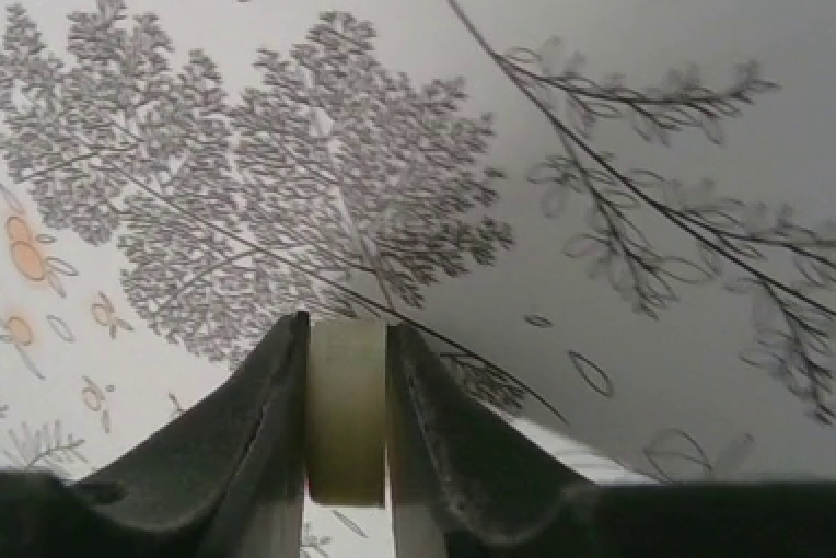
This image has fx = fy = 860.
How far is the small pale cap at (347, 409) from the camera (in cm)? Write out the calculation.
Physical span ≈ 3.0 cm
Edges: (347, 320), (347, 506)
Span in pixels = 506 − 320 = 186 px
Distance from the camera = focal length × physical span ÷ span in pixels = 860 × 3.0 ÷ 186 = 13.9 cm
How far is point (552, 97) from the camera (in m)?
0.119
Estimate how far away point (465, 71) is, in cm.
12.4
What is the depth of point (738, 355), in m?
0.118
